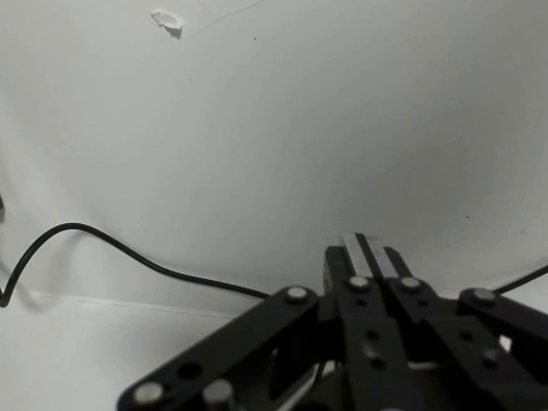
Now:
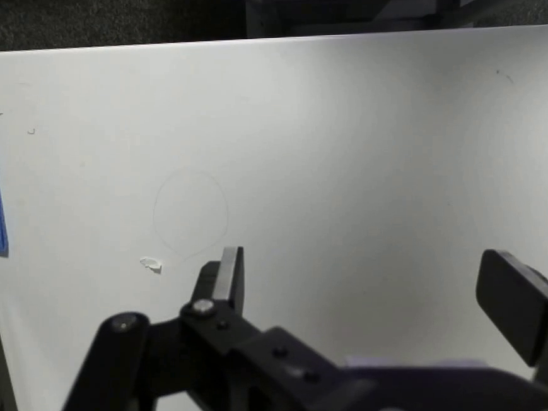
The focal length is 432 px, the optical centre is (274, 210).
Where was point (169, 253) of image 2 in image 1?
[196, 8]
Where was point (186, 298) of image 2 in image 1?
[214, 79]
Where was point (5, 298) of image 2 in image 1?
out of view
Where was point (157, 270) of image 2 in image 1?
[176, 32]
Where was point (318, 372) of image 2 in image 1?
on the gripper
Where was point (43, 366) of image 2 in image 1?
[26, 148]
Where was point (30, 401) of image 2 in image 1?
[14, 186]
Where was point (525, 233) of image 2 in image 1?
out of view
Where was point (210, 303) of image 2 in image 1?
on the gripper
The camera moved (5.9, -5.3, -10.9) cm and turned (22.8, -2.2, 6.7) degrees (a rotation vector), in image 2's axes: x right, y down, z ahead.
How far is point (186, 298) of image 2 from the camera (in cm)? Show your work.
Same point in image 1: (214, 79)
Lens distortion: small
Without the rotation = (214, 79) rotated by (-22.8, 2.2, -6.7) degrees = (228, 261)
Disparity in x = 228 - 186 = 42 px
Pixels from centre = 228 - 274 = -46 px
Depth = (focal length * move right - pixels from centre * move ahead) / disparity = (432 * 5.9 - (-46) * (-10.9)) / 42 = (2548.8 - 501.4) / 42 = 2047.4 / 42 = 48.7 cm
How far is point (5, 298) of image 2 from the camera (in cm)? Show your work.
Same point in image 1: out of view, so can't triangulate
Estimated depth ≈ 50.0 cm
